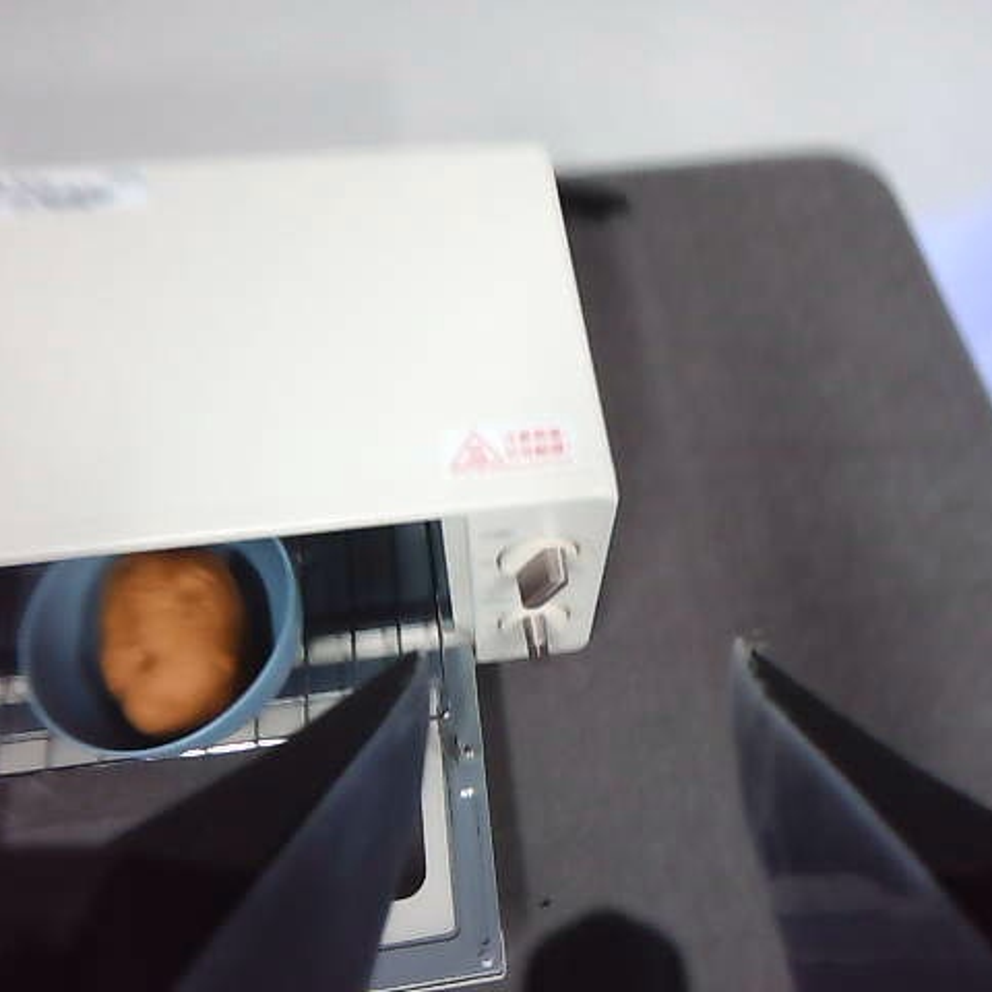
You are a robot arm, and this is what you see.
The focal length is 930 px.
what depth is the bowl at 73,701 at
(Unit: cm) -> 40.1 centimeters
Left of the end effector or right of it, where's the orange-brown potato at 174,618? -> left
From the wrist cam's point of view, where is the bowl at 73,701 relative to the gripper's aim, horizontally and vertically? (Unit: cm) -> left: 22.2 centimeters; down: 15.6 centimeters
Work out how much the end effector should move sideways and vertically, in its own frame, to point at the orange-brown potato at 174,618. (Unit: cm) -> left: 17.6 centimeters; down: 12.0 centimeters
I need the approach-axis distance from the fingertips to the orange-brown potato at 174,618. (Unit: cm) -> 23.5 centimeters
